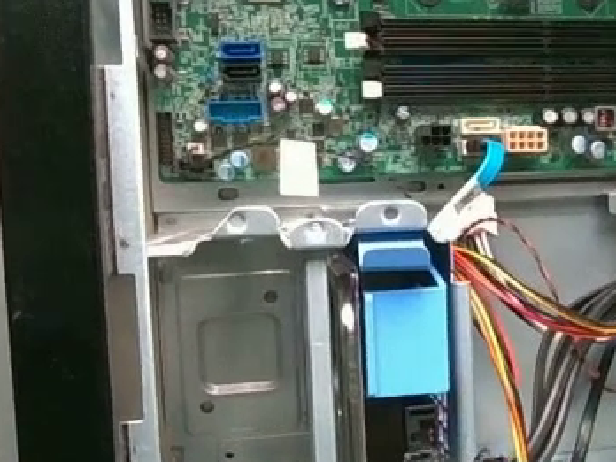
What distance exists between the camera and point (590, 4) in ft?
1.03

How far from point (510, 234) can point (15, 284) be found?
0.789 ft

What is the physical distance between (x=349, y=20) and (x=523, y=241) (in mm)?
133

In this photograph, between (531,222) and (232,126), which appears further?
(531,222)

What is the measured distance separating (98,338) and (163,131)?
168mm

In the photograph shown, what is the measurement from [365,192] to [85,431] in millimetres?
198

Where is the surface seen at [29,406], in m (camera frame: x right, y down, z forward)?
(-0.057, 0.036, 0.153)

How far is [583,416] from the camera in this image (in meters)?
0.33

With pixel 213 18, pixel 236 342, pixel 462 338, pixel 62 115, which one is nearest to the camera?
pixel 62 115

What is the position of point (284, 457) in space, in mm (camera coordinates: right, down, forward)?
(-11, 107, 333)

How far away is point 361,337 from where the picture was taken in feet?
0.58

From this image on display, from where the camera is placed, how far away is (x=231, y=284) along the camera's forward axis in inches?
12.95

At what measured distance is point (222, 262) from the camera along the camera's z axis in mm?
328

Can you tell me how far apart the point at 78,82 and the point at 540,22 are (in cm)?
23.0

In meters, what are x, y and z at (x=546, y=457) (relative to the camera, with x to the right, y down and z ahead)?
(0.095, 0.091, 0.269)

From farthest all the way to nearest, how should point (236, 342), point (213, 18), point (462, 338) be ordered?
point (236, 342), point (213, 18), point (462, 338)

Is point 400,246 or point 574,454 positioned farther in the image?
point 574,454

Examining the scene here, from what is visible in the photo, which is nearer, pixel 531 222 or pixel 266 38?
pixel 266 38

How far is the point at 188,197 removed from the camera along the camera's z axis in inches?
12.57

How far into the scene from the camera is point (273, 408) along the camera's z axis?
0.33 meters

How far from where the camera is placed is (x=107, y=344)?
15.4 centimetres

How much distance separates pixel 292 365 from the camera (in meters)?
0.33
